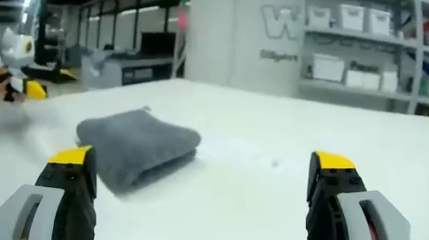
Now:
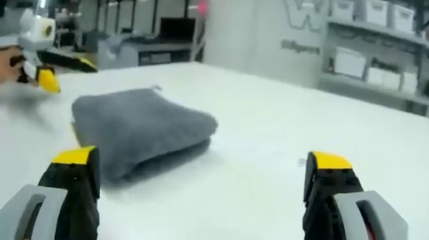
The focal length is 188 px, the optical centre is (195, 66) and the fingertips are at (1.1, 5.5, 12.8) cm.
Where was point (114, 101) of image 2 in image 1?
[110, 123]
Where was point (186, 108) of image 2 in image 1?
[174, 126]
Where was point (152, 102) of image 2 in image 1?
[145, 123]
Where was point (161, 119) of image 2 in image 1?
[155, 136]
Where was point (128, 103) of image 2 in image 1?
[124, 124]
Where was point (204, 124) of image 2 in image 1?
[191, 138]
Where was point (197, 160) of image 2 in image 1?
[186, 169]
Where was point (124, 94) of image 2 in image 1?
[118, 116]
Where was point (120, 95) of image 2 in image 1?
[115, 117]
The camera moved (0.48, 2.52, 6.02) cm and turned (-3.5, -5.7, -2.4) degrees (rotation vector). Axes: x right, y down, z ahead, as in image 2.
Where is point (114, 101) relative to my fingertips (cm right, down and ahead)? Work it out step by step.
Match in image 1: (110, 123)
Lens distortion: too large to triangulate
Depth by eye ≈ 27.5 cm
Right of the camera ≈ -12.8 cm
Down from the camera ≈ 5.6 cm
Offset = (right, down, depth) - fingertips = (-12.8, 5.6, 27.5) - (1.1, 5.5, 12.8) = (-13.9, 0.1, 14.7) cm
If I closed now, would that point be between the fingertips? no
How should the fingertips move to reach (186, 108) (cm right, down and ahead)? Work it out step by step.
Match in image 1: (174, 126)
Lens distortion: small
Without the rotation = (174, 126) rotated by (3.5, 5.7, 2.4) degrees = (191, 113)
Parallax in x = 191 - 186 = 5 px, too small to triangulate
Depth by eye ≈ 28.4 cm
Right of the camera ≈ -1.4 cm
Down from the camera ≈ 6.6 cm
Offset = (right, down, depth) - fingertips = (-1.4, 6.6, 28.4) - (1.1, 5.5, 12.8) = (-2.5, 1.1, 15.6) cm
If I closed now, would that point be between the fingertips? no
